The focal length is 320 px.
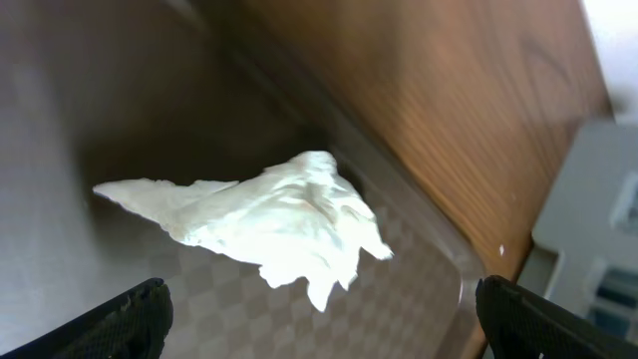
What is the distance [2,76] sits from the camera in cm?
10.3

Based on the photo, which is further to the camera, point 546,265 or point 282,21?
point 546,265

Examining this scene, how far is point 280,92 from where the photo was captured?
0.519 ft

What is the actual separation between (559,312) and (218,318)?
0.467 ft

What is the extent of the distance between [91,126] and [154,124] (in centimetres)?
2.1

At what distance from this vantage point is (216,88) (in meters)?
0.141

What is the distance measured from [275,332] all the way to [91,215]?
0.363ft

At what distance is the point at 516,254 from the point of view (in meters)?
0.335

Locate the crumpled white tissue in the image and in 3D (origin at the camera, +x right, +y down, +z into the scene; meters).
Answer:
(270, 218), at (-0.021, 0.016, 0.135)

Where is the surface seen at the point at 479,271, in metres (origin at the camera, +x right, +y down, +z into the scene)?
(0.139, 0.081, 0.285)

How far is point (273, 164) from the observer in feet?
0.534

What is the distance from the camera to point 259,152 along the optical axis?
0.157m

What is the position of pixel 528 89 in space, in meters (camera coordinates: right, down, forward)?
(0.188, -0.083, 0.292)

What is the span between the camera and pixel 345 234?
0.156 metres

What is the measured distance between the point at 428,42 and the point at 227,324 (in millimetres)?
206

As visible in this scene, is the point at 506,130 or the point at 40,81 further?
the point at 506,130

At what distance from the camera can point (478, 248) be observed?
0.292 metres

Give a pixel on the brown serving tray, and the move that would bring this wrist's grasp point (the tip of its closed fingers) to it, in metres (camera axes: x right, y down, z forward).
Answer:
(81, 100), offset (-0.086, -0.062, 0.020)

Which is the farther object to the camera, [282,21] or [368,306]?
[368,306]
